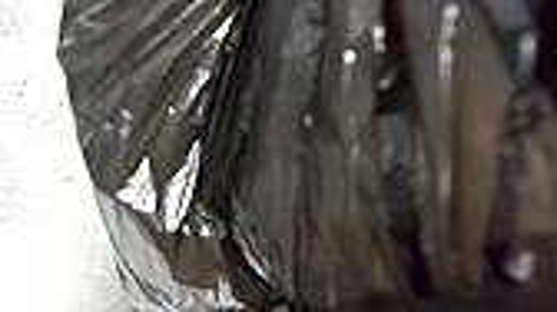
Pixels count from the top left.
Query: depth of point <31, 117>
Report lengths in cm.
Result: 42.1
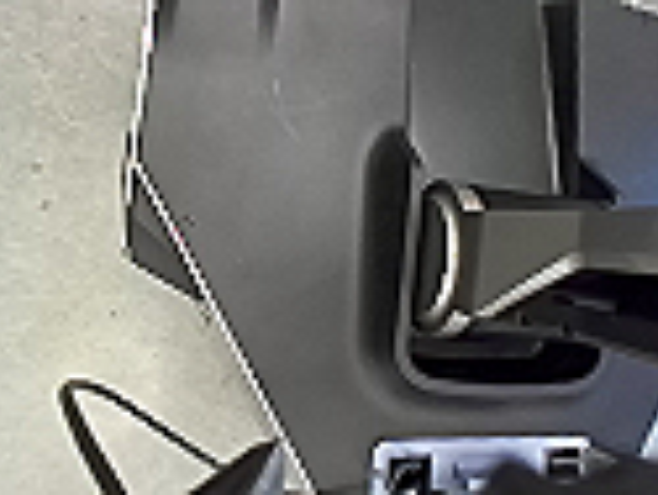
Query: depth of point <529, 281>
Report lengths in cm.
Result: 28.1
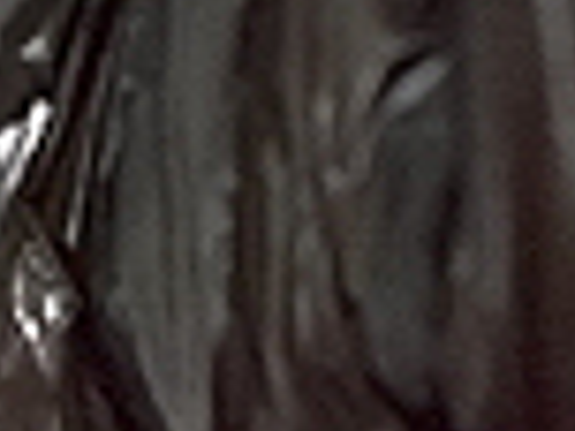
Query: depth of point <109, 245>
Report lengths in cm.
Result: 13.5
